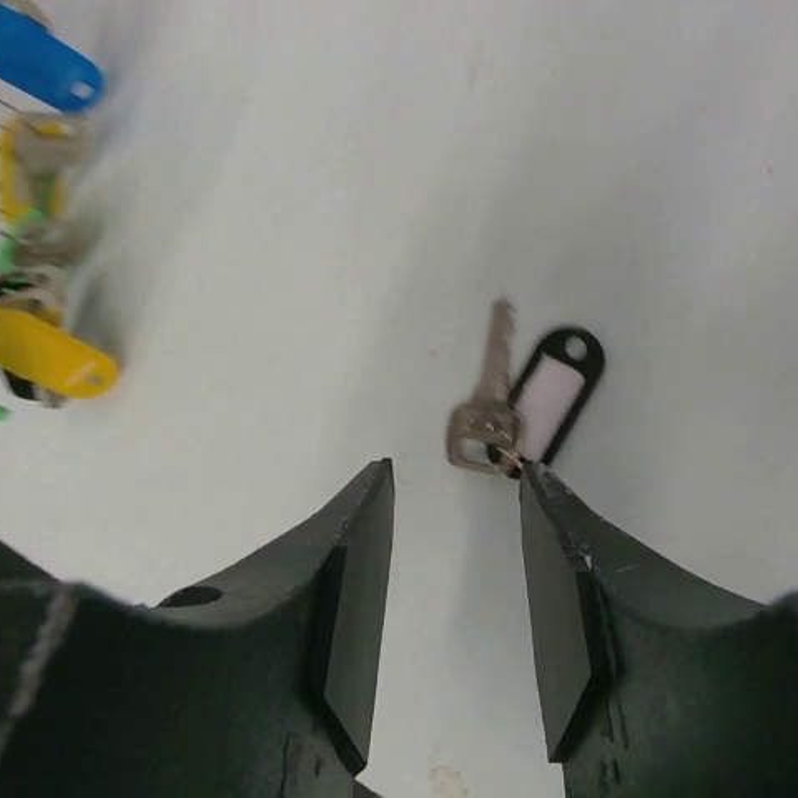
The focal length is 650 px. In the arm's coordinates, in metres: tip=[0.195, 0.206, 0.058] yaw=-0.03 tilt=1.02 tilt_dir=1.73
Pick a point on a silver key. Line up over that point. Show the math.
Silver key: pixel (484, 423)
Spot straight below the gripper: (506, 474)
Error right in the picture ~ -0.006 m
Error up in the picture ~ 0.016 m
Picture right, in the arm's axes = (cos(yaw), sin(yaw)) = (cos(-0.03), sin(-0.03)) = (1.000, -0.030)
Picture up, in the arm's axes = (-sin(yaw), cos(yaw)) = (0.030, 1.000)
Move = error right * picture right + error up * picture up = -0.006 * (1.000, -0.030) + 0.016 * (0.030, 1.000) = (-0.006, 0.016) m
New position = tip + move = (0.195, 0.206) + (-0.006, 0.016) = (0.189, 0.222) m
Distance to move = sqrt((-0.006)**2 + 0.016**2) = 0.017 m
Already lined up (within 0.02 m)? 0.017 < 0.02, so yes
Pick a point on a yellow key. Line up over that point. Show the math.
Yellow key: pixel (12, 339)
Spot straight below the gripper: (506, 474)
Error right in the picture ~ -0.157 m
Error up in the picture ~ 0.045 m
Picture right, in the arm's axes = (cos(yaw), sin(yaw)) = (cos(-0.03), sin(-0.03)) = (1.000, -0.030)
Picture up, in the arm's axes = (-sin(yaw), cos(yaw)) = (0.030, 1.000)
Move = error right * picture right + error up * picture up = -0.157 * (1.000, -0.030) + 0.045 * (0.030, 1.000) = (-0.156, 0.050) m
New position = tip + move = (0.195, 0.206) + (-0.156, 0.050) = (0.039, 0.256) m
Distance to move = sqrt((-0.156)**2 + 0.050**2) = 0.164 m
Already lined up (within 0.02 m)? 0.164 >= 0.02, so no
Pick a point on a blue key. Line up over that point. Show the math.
Blue key: pixel (9, 45)
Spot straight below the gripper: (506, 474)
Error right in the picture ~ -0.152 m
Error up in the picture ~ 0.140 m
Picture right, in the arm's axes = (cos(yaw), sin(yaw)) = (cos(-0.03), sin(-0.03)) = (1.000, -0.030)
Picture up, in the arm's axes = (-sin(yaw), cos(yaw)) = (0.030, 1.000)
Move = error right * picture right + error up * picture up = -0.152 * (1.000, -0.030) + 0.140 * (0.030, 1.000) = (-0.148, 0.145) m
New position = tip + move = (0.195, 0.206) + (-0.148, 0.145) = (0.047, 0.351) m
Distance to move = sqrt((-0.148)**2 + 0.145**2) = 0.207 m
Already lined up (within 0.02 m)? 0.207 >= 0.02, so no
